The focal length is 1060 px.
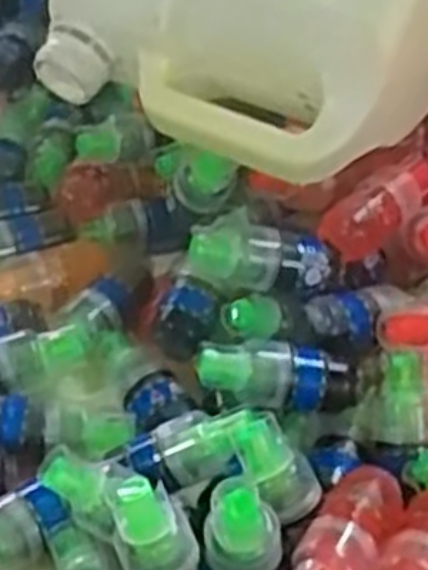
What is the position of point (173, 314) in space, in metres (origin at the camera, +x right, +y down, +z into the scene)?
(-0.020, 0.015, 0.529)

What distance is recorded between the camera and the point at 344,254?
0.541m

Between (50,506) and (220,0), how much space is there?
0.807 ft

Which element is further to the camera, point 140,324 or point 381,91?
point 140,324

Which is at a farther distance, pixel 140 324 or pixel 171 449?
pixel 140 324

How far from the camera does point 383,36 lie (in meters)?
0.475

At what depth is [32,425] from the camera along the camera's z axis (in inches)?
19.33

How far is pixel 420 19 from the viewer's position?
490 mm

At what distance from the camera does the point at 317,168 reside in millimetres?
503

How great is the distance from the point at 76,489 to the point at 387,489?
13.2 centimetres

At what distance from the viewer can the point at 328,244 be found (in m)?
0.535

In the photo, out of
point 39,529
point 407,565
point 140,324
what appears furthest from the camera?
point 140,324

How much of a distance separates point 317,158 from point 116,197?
0.165 metres

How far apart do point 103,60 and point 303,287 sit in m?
0.159

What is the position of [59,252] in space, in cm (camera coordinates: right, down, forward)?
(-8.5, -1.8, 58.4)

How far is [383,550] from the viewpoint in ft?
1.402

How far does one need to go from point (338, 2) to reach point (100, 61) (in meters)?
0.136

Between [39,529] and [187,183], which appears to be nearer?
[39,529]

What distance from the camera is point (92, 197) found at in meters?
0.623

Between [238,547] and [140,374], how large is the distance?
131mm

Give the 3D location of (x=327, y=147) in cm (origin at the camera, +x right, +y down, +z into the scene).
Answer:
(5.3, -6.4, 49.5)

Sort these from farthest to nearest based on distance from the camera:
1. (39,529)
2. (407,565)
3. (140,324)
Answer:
(140,324)
(39,529)
(407,565)

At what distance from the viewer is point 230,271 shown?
1.714 ft
